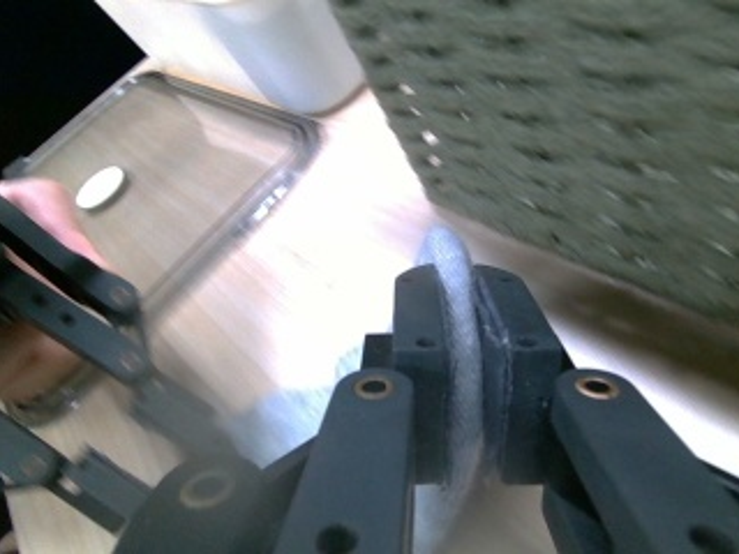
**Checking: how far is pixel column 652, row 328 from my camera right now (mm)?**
Pixel column 652, row 328 sits about 135mm away.

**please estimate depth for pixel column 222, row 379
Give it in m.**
The camera is 0.202m from pixel column 222, row 379.

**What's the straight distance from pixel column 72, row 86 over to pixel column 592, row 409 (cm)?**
approx 117.3cm

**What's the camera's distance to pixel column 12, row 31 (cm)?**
94.2cm or so.

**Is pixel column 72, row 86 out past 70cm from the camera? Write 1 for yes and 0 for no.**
1

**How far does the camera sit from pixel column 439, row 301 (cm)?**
Maybe 8.8cm.

